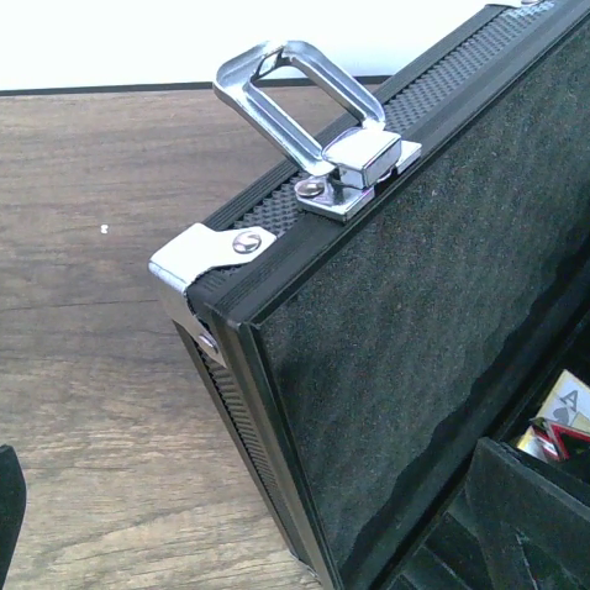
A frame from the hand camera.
Drawing a vertical divider line midway between the silver latch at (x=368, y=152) and the silver handle, which side of it is the silver latch on, left or right? -> Right.
To line the silver latch up vertically with the silver handle in the picture, must the silver latch slide to the right? -> No.
